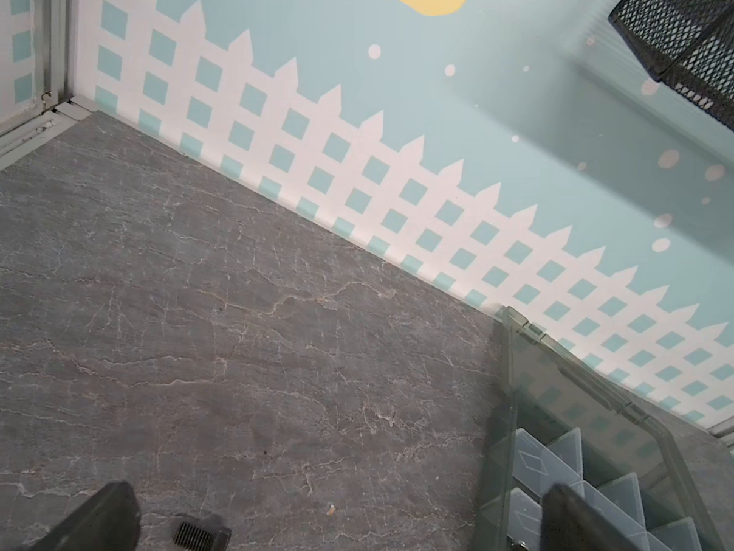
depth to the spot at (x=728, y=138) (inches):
20
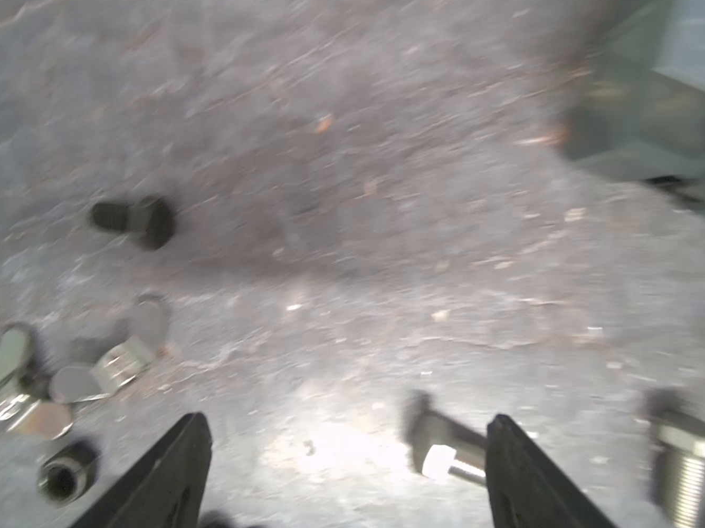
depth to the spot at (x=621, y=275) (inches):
8
